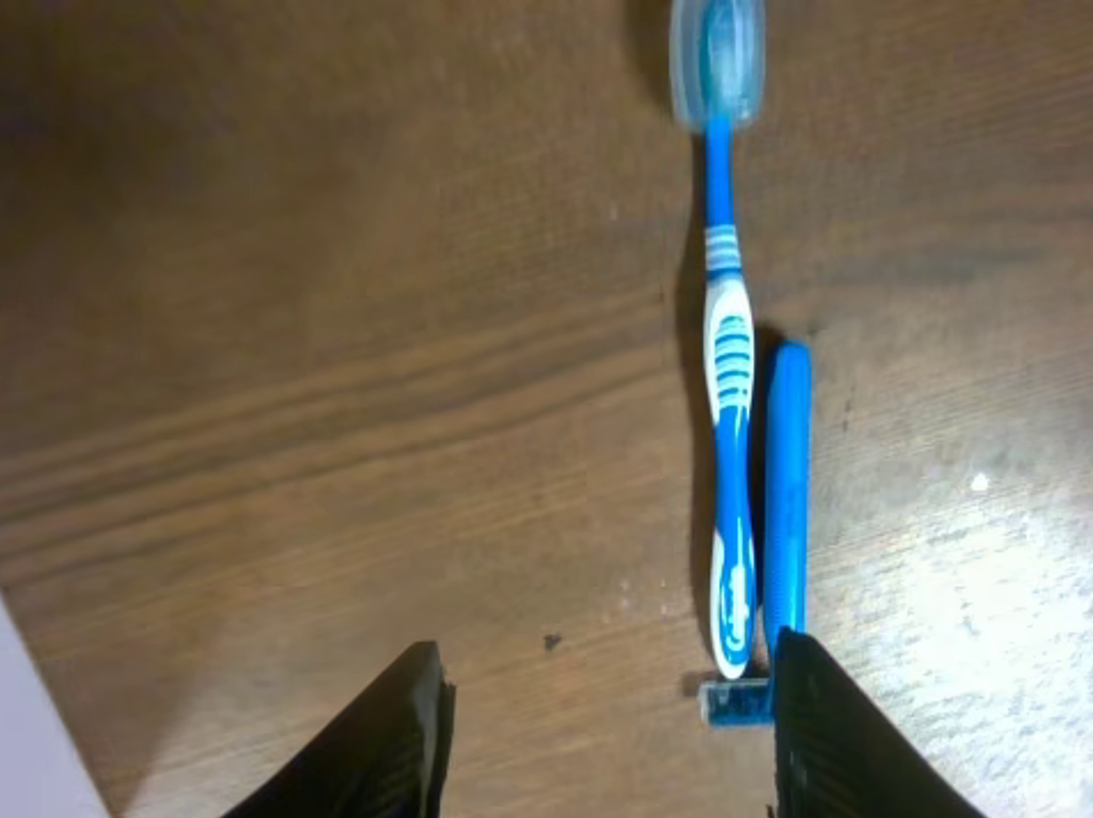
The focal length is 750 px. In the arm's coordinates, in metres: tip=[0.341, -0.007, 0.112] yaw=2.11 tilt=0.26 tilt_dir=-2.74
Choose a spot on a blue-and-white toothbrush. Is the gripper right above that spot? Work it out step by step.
Blue-and-white toothbrush: pixel (716, 37)
Where the gripper would land: (567, 459)
Gap right in the image: about 0.038 m
Gap up in the image: about 0.112 m
Image right, in the arm's axes = (cos(yaw), sin(yaw)) = (cos(2.11), sin(2.11)) = (-0.513, 0.858)
Image up, in the arm's axes = (-sin(yaw), cos(yaw)) = (-0.858, -0.513)
Move = gap right * image right + gap up * image up = 0.038 * (-0.513, 0.858) + 0.112 * (-0.858, -0.513) = (-0.116, -0.025) m
Goal = tip + move = (0.341, -0.007) + (-0.116, -0.025) = (0.225, -0.032) m
Distance to move = sqrt((-0.116)^2 + (-0.025)^2) = 0.119 m
Lined up (within 0.02 m)? 0.119 >= 0.02, so no
